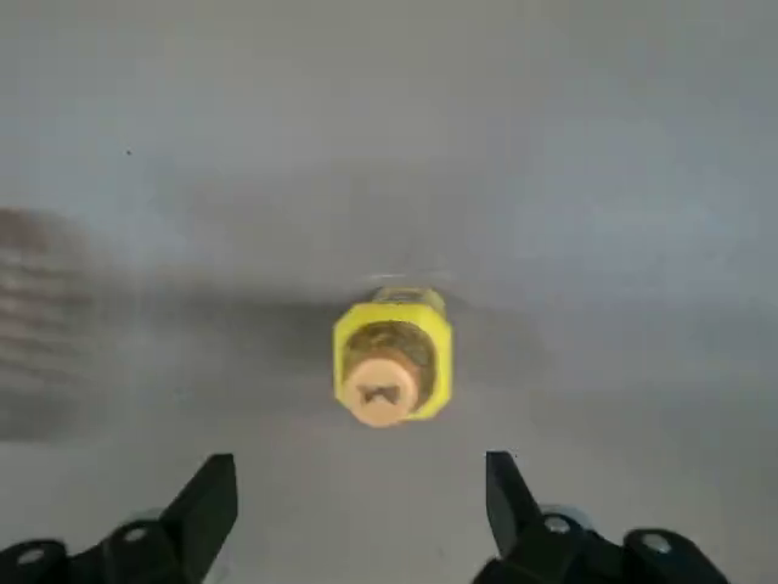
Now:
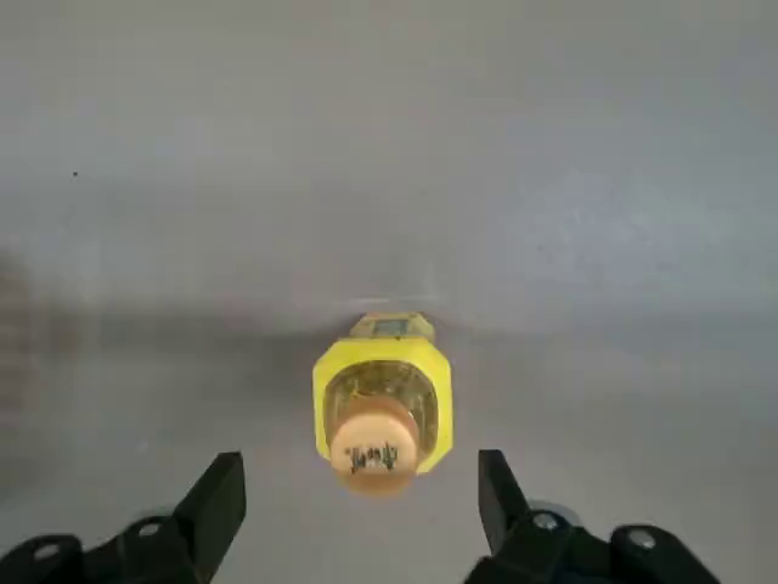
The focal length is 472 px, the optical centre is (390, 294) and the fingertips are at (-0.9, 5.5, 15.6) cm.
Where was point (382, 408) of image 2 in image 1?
[391, 358]
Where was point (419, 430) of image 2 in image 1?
[421, 379]
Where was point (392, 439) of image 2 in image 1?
[397, 381]
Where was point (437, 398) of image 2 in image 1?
[438, 356]
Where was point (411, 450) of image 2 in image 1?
[412, 390]
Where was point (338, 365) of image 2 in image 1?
[355, 323]
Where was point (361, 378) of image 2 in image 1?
[374, 336]
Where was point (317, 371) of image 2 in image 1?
[337, 328]
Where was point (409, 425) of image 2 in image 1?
[410, 371]
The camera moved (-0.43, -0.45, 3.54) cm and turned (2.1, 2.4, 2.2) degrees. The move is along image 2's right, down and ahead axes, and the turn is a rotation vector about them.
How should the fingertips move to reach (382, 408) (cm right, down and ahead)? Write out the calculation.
Same point in image 1: (391, 358)
Lens distortion: small
With the camera's turn undone = (391, 358) rotated by (-2.1, -2.4, -2.2) degrees = (374, 376)
Parallax in y = 376 - 408 = -32 px
Pixels from centre = 376 - 294 = 82 px
Depth = (focal length · move down - pixels from centre · move ahead) / parallax = (472 · (-0.45) - 82 · 3.54) / (-32) = (-212.4 - 290.28) / (-32) = -502.68 / (-32) = 15.7 cm
Right of the camera = (x - centre x) · depth / focal length = (382 - 390) · 15.7 / 472 = -0.3 cm
Down from the camera = (y - centre y) · depth / focal length = (408 - 294) · 15.7 / 472 = 3.8 cm
From the fingertips = (right, down, depth) - fingertips = (-0.3, 3.8, 15.7) - (-0.9, 5.5, 15.6) = (0.6, -1.7, 0.1) cm
Between the fingers? maybe
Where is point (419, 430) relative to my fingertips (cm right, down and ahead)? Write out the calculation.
Same point in image 1: (421, 379)
Lens distortion: small
With the camera's turn undone = (421, 379) rotated by (-2.1, -2.4, -2.2) degrees = (405, 396)
Parallax in y = 396 - 430 = -34 px
Pixels from centre = 396 - 294 = 102 px
Depth = (focal length · move down - pixels from centre · move ahead) / parallax = (472 · (-0.45) - 102 · 3.54) / (-34) = (-212.4 - 361.08) / (-34) = -573.48 / (-34) = 16.9 cm
Right of the camera = (x - centre x) · depth / focal length = (419 - 390) · 16.9 / 472 = 1.0 cm
Down from the camera = (y - centre y) · depth / focal length = (430 - 294) · 16.9 / 472 = 4.9 cm
From the fingertips = (right, down, depth) - fingertips = (1.0, 4.9, 16.9) - (-0.9, 5.5, 15.6) = (1.9, -0.6, 1.3) cm
Between the fingers? maybe
